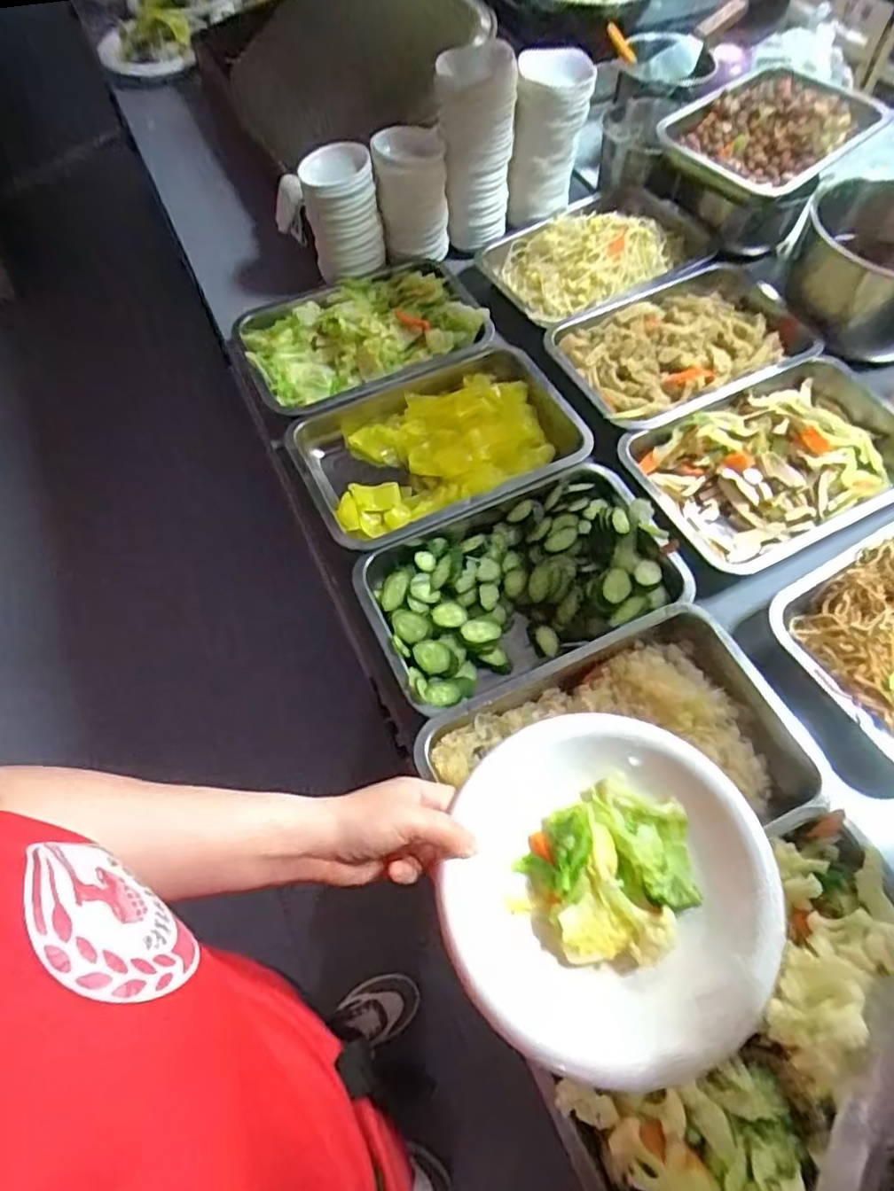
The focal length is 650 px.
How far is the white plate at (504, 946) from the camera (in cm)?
42.7
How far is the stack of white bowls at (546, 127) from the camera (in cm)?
85.4
